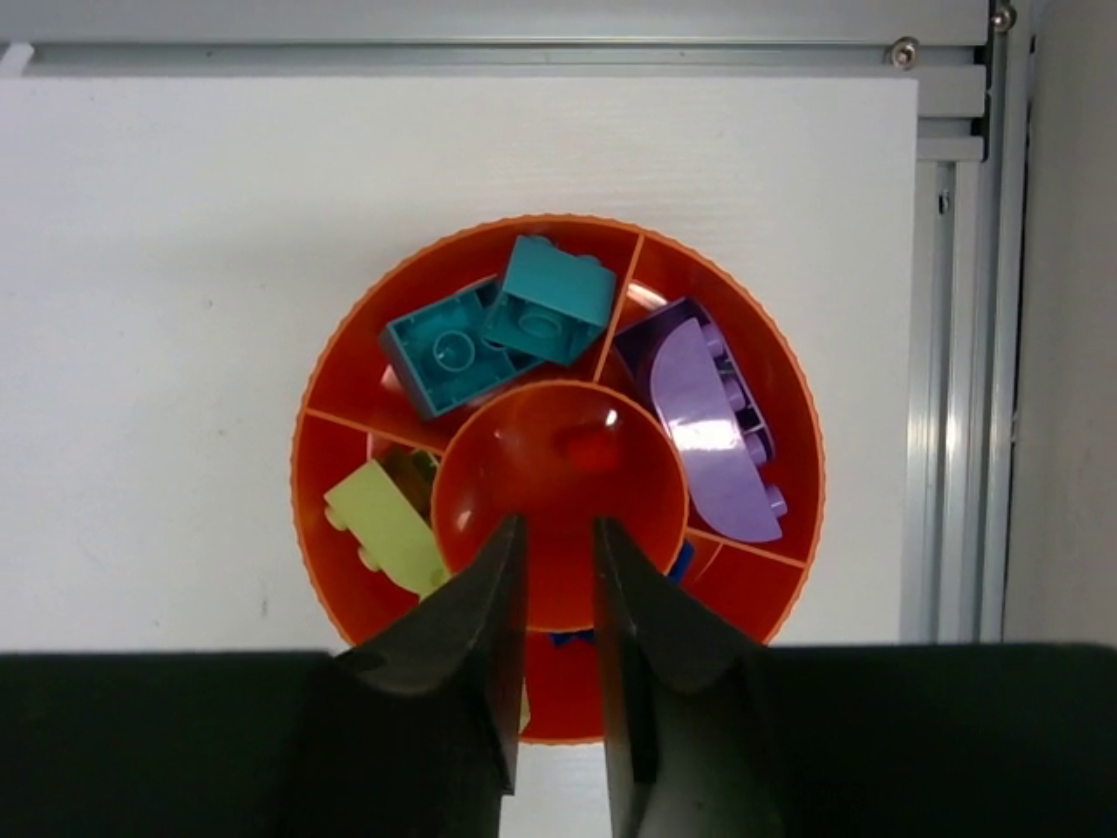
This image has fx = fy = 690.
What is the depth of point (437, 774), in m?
0.065
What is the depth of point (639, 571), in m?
0.107
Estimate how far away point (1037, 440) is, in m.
0.306
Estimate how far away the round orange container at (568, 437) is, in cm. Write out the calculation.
Real size ≈ 14.8 cm
Edges: (330, 342), (794, 596)
Size in the image = √((794 - 330)² + (596 - 342)²) = 529 px
Distance from the camera = focal length · real size / size in the image = 690 · 14.8 / 529 = 19.3 cm
